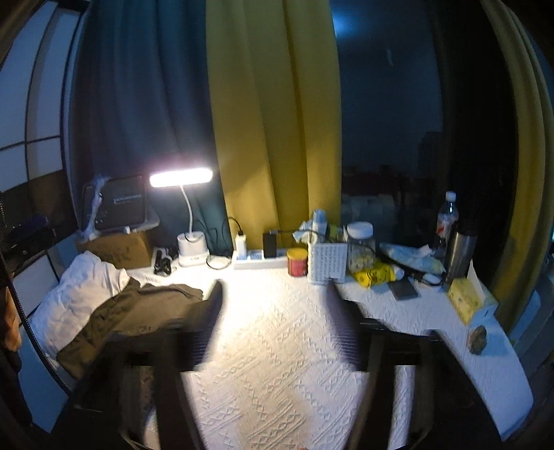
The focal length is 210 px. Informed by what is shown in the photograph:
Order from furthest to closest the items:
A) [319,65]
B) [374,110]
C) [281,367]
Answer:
[374,110], [319,65], [281,367]

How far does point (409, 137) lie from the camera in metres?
0.622

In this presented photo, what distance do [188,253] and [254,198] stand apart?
0.282 metres

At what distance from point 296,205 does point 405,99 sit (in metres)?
0.582

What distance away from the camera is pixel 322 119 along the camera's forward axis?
0.433 meters

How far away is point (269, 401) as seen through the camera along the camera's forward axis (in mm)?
244

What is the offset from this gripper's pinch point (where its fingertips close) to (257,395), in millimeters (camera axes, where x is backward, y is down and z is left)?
(-126, 225, 28)

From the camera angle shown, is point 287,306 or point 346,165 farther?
point 346,165

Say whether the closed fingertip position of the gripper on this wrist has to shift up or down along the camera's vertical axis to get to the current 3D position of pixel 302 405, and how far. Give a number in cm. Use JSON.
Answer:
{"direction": "down", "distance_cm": 22.9}

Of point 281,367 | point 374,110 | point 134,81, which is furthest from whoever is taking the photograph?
point 374,110

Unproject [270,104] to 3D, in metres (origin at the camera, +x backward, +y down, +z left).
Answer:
(-0.455, -0.294, 0.009)

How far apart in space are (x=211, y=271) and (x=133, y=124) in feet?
1.723

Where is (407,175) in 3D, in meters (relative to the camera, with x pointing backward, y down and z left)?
(-0.677, -0.193, -0.501)

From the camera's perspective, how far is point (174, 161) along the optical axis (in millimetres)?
532

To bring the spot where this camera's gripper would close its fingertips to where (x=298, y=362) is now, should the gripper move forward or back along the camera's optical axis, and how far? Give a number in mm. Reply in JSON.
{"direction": "forward", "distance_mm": 185}

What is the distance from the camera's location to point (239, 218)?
2.030 feet

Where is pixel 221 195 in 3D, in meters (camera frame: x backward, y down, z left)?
(-0.605, -0.092, 0.154)

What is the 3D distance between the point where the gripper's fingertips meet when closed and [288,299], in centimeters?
37.6

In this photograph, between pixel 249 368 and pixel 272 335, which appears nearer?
pixel 249 368

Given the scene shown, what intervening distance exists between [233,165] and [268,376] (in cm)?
49.1

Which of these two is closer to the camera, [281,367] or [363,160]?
[281,367]

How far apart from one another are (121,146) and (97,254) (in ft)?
1.203

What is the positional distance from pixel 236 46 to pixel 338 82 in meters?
0.259

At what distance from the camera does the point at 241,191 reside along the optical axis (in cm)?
57.5

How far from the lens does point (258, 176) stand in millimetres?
537

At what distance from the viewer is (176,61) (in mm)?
399

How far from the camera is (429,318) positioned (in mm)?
343
